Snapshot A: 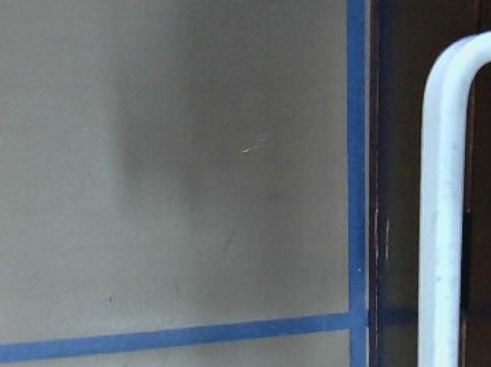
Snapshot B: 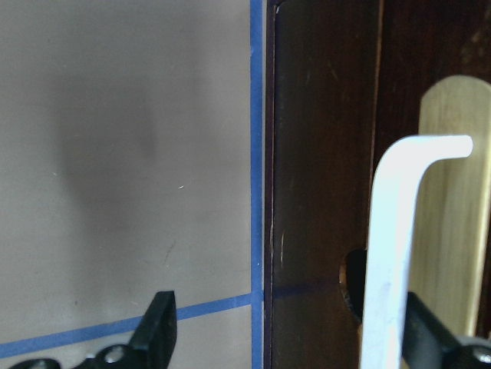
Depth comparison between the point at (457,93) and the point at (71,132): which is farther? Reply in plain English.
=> The point at (71,132).
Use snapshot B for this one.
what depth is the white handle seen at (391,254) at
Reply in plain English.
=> I'd say 0.120 m.
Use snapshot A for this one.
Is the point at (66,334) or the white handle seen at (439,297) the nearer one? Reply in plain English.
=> It's the white handle seen at (439,297).
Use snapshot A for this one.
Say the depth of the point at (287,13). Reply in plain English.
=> It's about 0.322 m away.
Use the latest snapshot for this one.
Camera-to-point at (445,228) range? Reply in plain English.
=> About 0.132 m.
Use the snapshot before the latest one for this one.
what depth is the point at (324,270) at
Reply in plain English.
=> The point at (324,270) sits about 0.339 m away.
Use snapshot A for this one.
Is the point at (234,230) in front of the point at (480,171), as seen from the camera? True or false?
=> False
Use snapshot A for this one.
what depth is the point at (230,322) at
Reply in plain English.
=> It's roughly 0.336 m from the lens.
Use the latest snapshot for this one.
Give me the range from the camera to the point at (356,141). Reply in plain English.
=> Roughly 0.181 m.
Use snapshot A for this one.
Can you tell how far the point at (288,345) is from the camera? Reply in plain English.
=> About 0.342 m.
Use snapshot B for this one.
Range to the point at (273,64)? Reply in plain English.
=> Roughly 0.252 m.
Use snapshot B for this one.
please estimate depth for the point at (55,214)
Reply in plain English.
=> Roughly 0.223 m.
